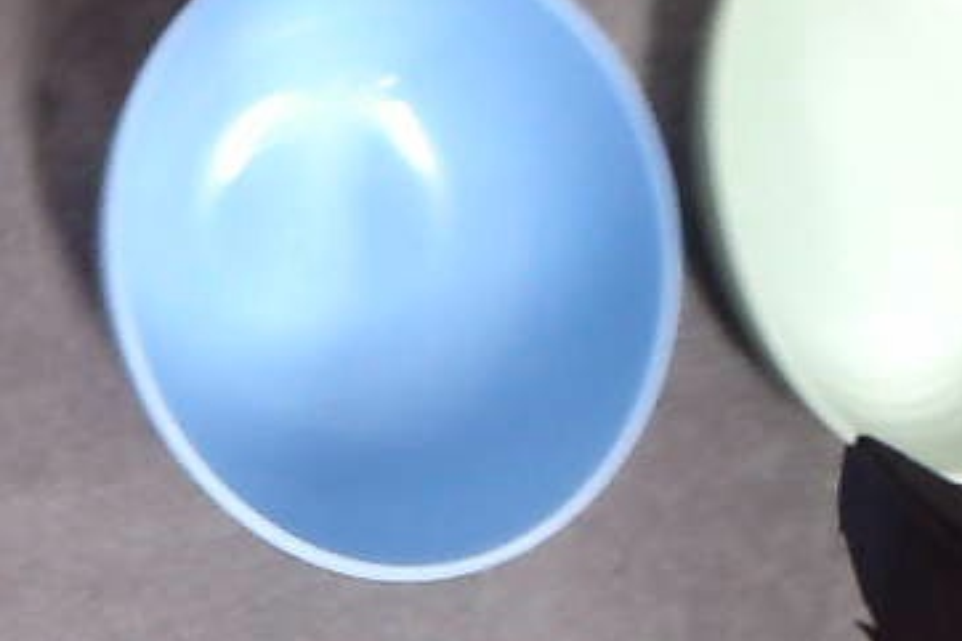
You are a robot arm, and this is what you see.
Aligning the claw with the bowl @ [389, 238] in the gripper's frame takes 0.4 cm to the left and 4.7 cm down.
